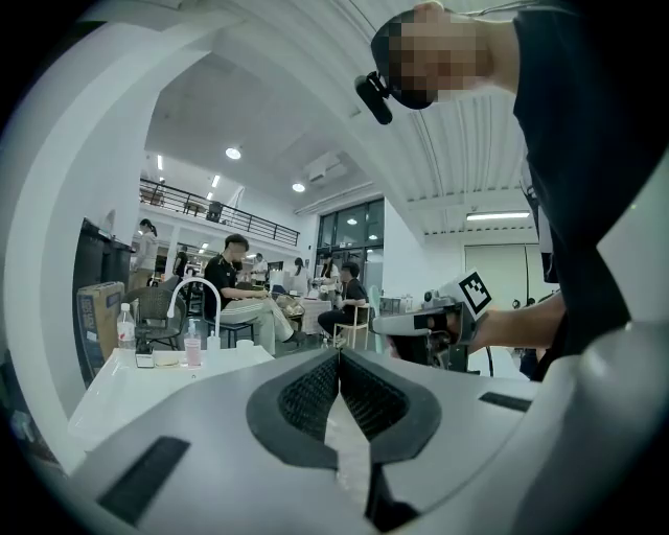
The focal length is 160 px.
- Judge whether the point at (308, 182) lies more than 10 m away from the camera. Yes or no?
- No
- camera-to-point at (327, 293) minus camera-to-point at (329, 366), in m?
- 2.39 m
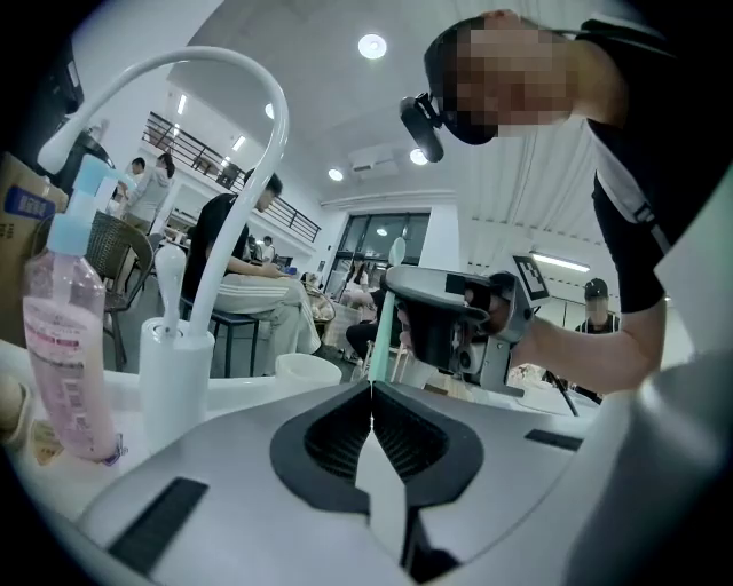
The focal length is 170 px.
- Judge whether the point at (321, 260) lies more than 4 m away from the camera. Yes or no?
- Yes
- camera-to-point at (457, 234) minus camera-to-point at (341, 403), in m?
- 4.23 m
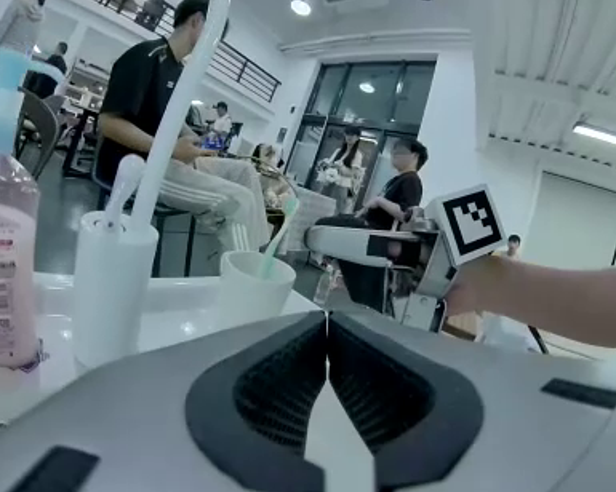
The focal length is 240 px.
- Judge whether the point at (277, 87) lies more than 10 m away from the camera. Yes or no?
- No
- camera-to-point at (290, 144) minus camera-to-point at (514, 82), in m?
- 4.27 m
